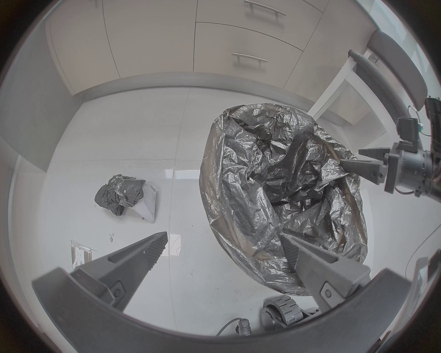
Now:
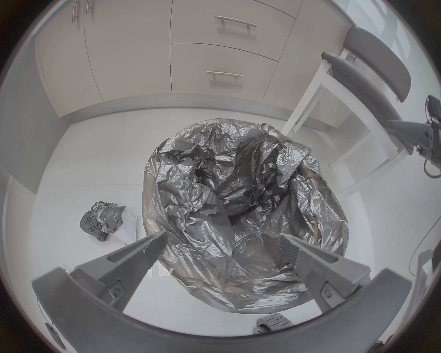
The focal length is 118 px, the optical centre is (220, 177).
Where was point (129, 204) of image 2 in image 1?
[149, 179]
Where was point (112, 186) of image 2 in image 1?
[130, 160]
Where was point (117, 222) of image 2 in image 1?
[138, 195]
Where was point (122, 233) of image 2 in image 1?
[142, 206]
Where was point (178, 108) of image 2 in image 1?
[197, 88]
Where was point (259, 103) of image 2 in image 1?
[280, 89]
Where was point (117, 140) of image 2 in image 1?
[135, 116]
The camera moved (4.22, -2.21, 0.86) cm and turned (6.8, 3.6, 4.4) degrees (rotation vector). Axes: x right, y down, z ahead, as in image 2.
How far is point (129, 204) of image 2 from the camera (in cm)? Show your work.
In image 1: (149, 179)
Lens distortion: too large to triangulate
Depth ≈ 31.2 cm
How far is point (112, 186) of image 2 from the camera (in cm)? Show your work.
In image 1: (130, 160)
Lens distortion: too large to triangulate
Depth ≈ 32.6 cm
